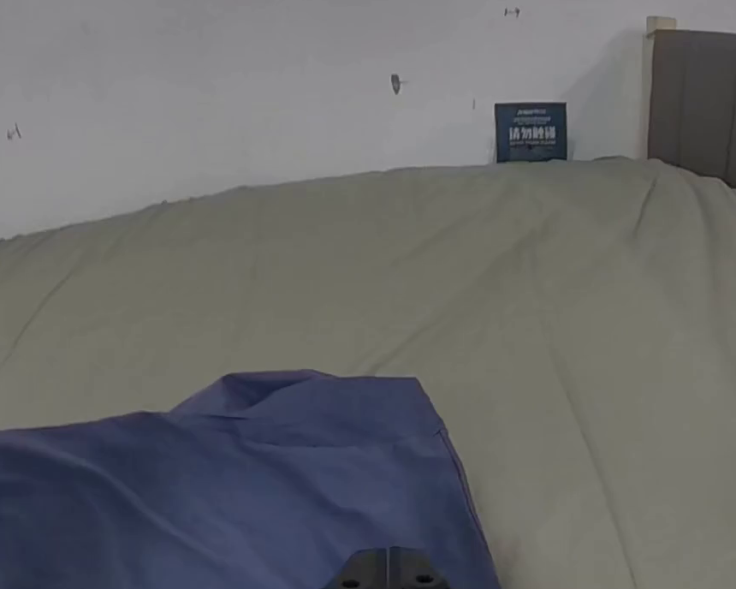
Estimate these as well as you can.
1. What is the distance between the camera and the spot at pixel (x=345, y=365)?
I'd estimate 0.409 meters.
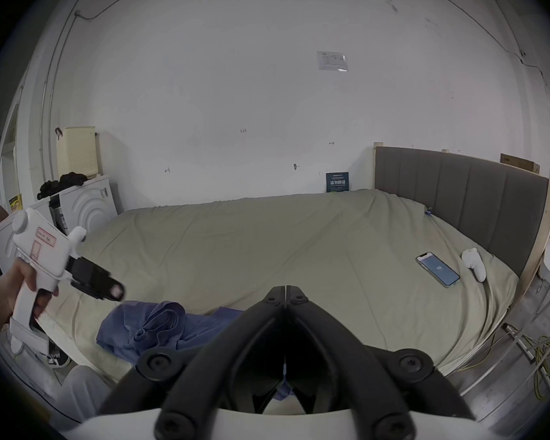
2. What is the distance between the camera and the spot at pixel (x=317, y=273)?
I'd estimate 0.463 meters.
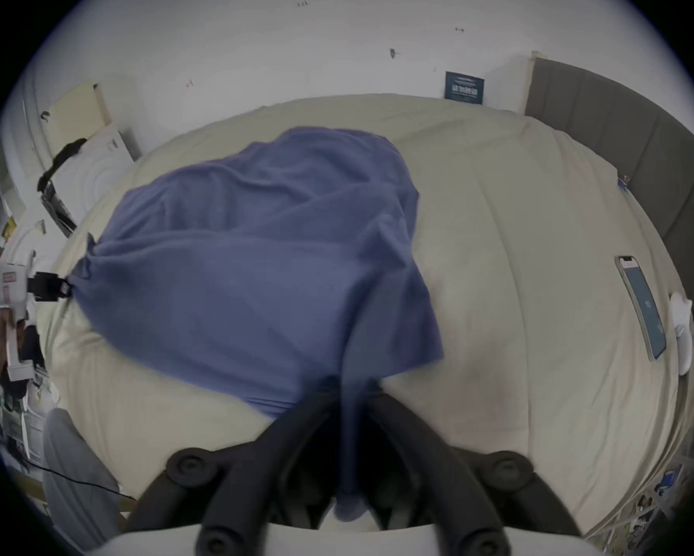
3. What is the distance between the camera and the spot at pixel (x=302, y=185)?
I'd estimate 0.212 meters.
